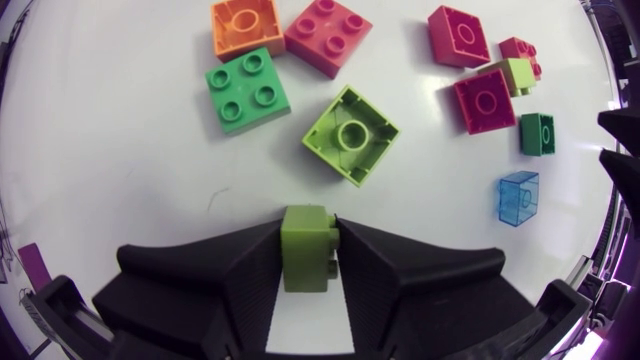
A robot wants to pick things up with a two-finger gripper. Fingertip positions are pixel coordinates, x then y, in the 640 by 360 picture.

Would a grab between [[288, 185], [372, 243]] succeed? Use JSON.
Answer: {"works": false, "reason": "misses"}

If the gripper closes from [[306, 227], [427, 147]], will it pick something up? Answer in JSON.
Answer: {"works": false, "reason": "slips"}

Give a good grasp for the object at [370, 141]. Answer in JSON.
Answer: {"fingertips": [[302, 102], [386, 171]]}

